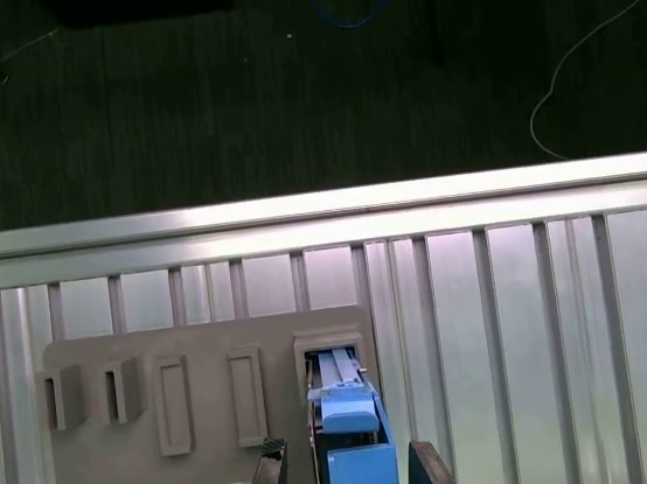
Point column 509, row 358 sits 296 millimeters from the camera.
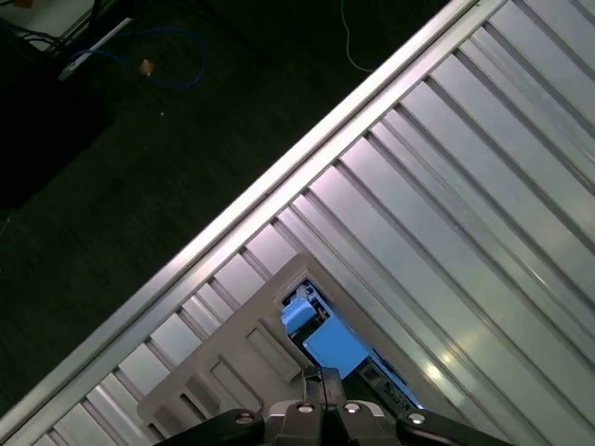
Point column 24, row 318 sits 1127 millimeters from the camera.
